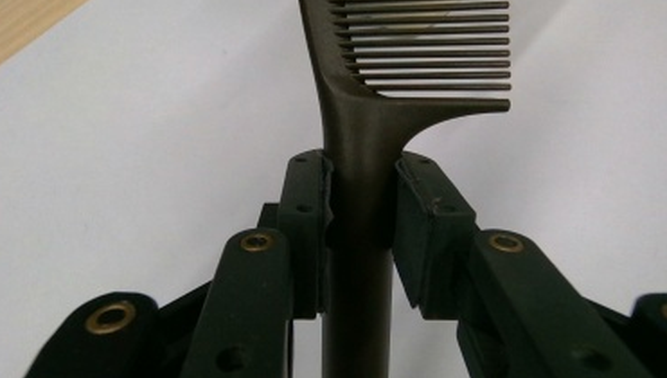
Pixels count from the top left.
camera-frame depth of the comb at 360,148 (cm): 9.9
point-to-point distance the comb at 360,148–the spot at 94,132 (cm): 18.3
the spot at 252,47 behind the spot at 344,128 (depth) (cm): 12.9
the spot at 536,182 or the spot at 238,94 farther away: spot at 238,94
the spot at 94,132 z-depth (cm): 21.5
